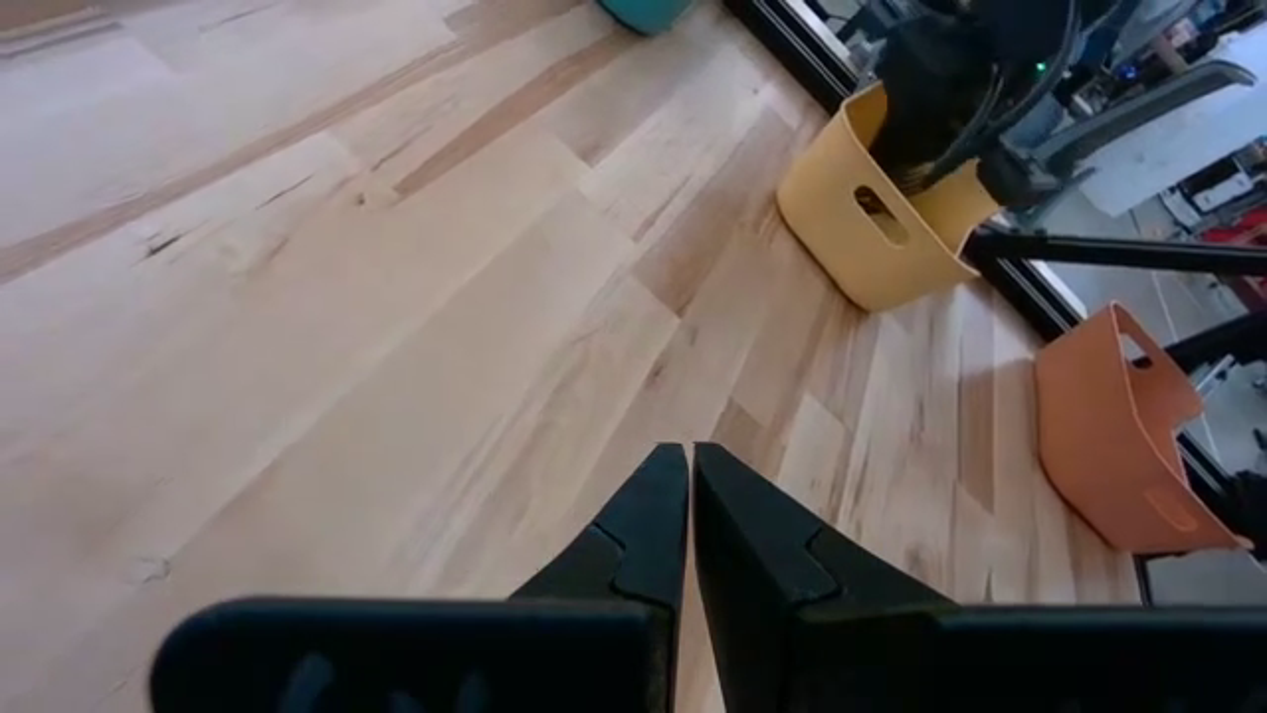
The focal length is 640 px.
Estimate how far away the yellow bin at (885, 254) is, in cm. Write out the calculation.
True span ≈ 13.8 cm
Edges: (809, 144), (968, 279)
Span in the image = √((968 − 809)² + (279 − 144)²) = 209 px
Depth = focal length × true span / span in the image = 640 × 13.8 / 209 = 42.3 cm
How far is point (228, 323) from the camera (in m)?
0.213
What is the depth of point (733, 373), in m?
0.352
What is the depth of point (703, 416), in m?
0.322
